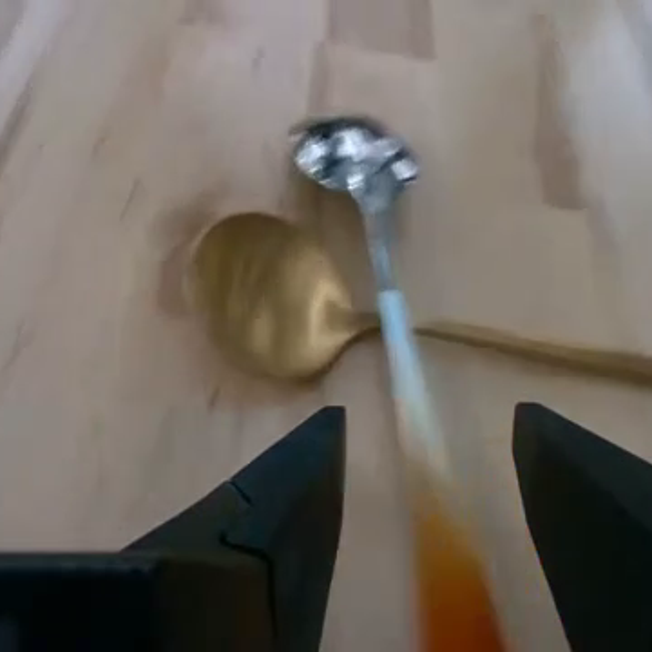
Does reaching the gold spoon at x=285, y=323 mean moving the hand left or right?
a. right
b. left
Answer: b. left
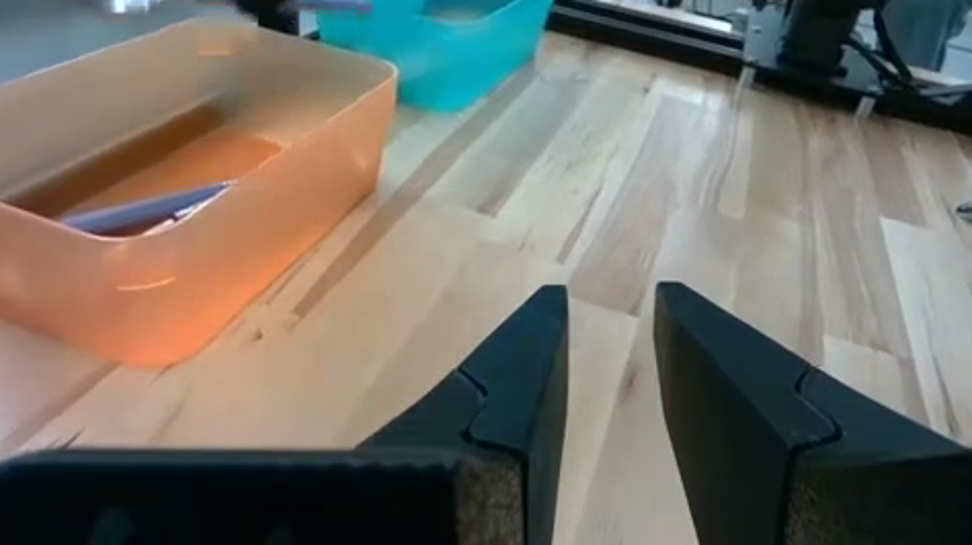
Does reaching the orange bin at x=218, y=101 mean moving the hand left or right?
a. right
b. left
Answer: b. left
